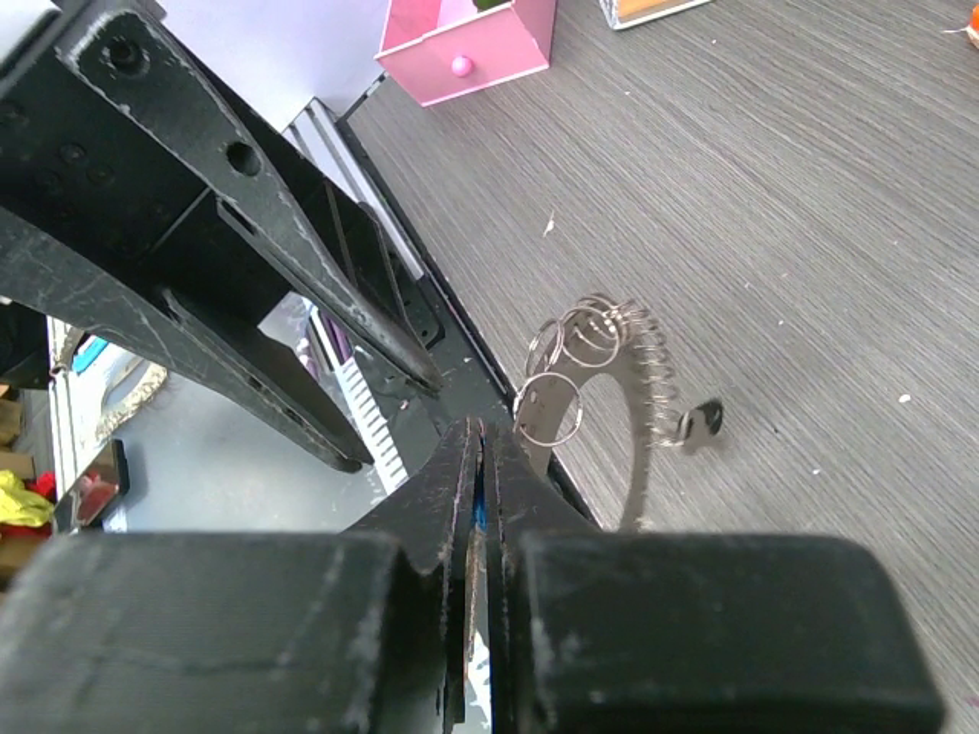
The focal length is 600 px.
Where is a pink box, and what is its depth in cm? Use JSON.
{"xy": [447, 49], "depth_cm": 53.6}
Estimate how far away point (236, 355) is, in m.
0.168
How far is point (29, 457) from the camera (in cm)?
258.5
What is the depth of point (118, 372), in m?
0.784
